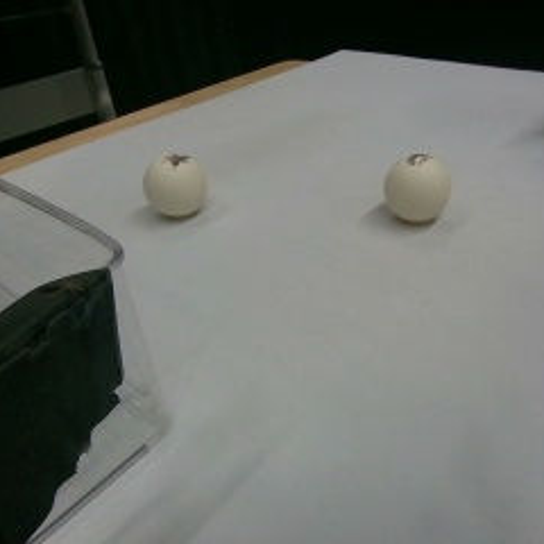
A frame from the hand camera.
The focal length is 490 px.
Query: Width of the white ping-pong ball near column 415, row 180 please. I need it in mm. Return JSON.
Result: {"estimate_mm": 38}
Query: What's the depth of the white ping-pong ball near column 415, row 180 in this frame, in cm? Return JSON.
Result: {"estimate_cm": 28.2}
